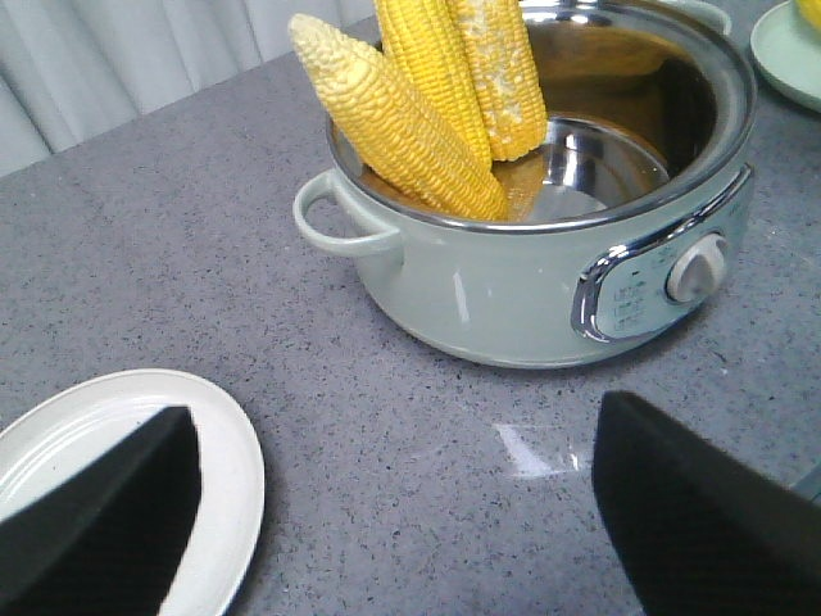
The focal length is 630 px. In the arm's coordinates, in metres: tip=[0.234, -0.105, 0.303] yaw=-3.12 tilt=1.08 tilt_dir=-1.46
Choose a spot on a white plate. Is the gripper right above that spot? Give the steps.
White plate: pixel (78, 424)
Going straight down, the gripper lands: below the picture
Gap right in the picture ≈ -0.234 m
Gap up in the picture ≈ 0.140 m
Picture right, in the arm's axes = (cos(yaw), sin(yaw)) = (cos(-3.12), sin(-3.12)) = (-1.000, -0.022)
Picture up, in the arm's axes = (-sin(yaw), cos(yaw)) = (0.022, -1.000)
Move = gap right · picture right + gap up · picture up = -0.234 · (-1.000, -0.022) + 0.140 · (0.022, -1.000) = (0.237, -0.135) m
New position = tip + move = (0.234, -0.105) + (0.237, -0.135) = (0.471, -0.240) m
Distance to move = √(0.237² + (-0.135)²) = 0.273 m
Lined up (within 0.02 m)? 0.273 ≥ 0.02, so no
